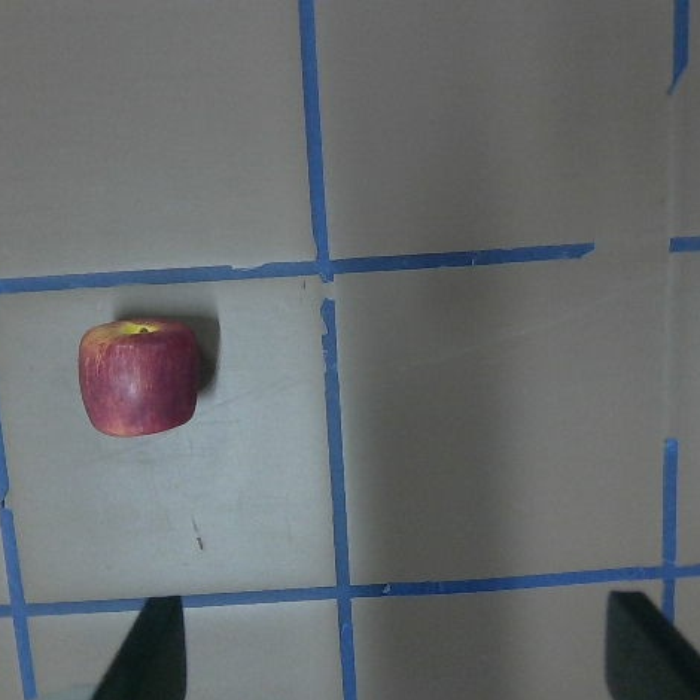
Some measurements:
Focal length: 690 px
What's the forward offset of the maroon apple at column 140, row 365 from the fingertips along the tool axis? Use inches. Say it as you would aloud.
ten inches
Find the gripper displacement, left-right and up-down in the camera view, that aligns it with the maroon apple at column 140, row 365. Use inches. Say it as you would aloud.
five inches left / one inch up
